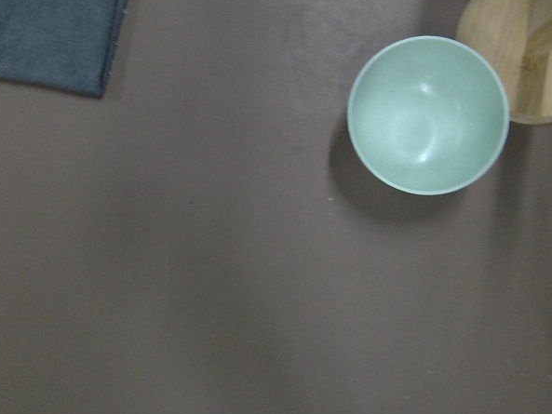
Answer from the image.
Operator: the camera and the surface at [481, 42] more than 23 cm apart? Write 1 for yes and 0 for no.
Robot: 1
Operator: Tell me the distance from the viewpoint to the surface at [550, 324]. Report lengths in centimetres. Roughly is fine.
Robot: 40 cm
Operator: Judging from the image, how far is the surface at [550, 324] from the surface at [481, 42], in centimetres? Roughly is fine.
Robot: 28 cm
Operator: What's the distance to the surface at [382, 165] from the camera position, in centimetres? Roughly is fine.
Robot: 39 cm
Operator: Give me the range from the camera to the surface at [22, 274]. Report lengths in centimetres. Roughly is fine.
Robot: 41 cm
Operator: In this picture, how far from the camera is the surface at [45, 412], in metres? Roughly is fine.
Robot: 0.40 m
